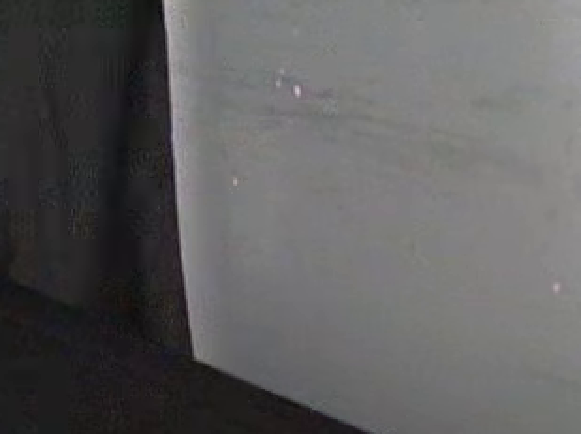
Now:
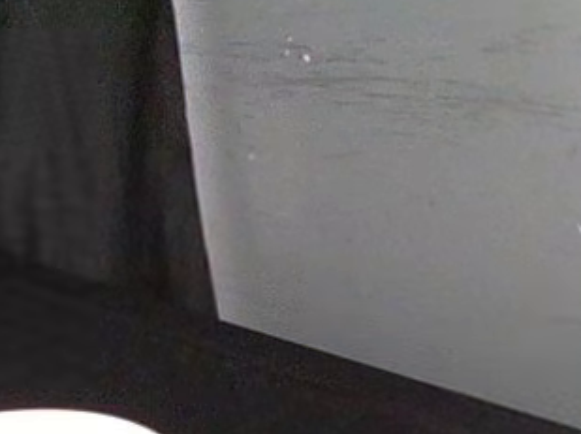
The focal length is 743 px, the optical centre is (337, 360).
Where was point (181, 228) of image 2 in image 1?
[160, 251]
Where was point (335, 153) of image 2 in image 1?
[319, 188]
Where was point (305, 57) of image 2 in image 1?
[296, 90]
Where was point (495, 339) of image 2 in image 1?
[466, 384]
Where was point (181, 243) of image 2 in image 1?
[159, 265]
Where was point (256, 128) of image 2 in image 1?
[242, 156]
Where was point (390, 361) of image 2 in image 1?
[360, 396]
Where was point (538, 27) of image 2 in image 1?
[528, 88]
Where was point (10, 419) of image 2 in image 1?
out of view
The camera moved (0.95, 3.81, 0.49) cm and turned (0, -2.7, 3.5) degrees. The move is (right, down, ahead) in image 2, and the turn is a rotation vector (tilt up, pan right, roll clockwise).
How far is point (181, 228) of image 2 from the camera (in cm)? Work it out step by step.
Match in image 1: (160, 251)
Lens distortion: small
With the camera's turn undone = (160, 251) rotated by (0, 2.7, -3.5) degrees = (190, 262)
Shift in y = 262 − 228 = 34 px
Pixels from centre = 262 − 360 = -98 px
Depth = (focal length × move down − pixels from centre × move ahead) / shift = (743 × 3.81 − (-98) × 0.49) / 34 = (2830.83 − (-48.02)) / 34 = 2878.85 / 34 = 84.7 cm
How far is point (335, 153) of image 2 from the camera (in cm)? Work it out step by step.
Match in image 1: (319, 188)
Lens distortion: small
With the camera's turn undone = (319, 188) rotated by (0, 2.7, -3.5) degrees = (344, 188)
Shift in y = 188 − 153 = 35 px
Pixels from centre = 188 − 360 = -172 px
Depth = (focal length × move down − pixels from centre × move ahead) / shift = (743 × 3.81 − (-172) × 0.49) / 35 = (2830.83 − (-84.28)) / 35 = 2915.11 / 35 = 83.3 cm
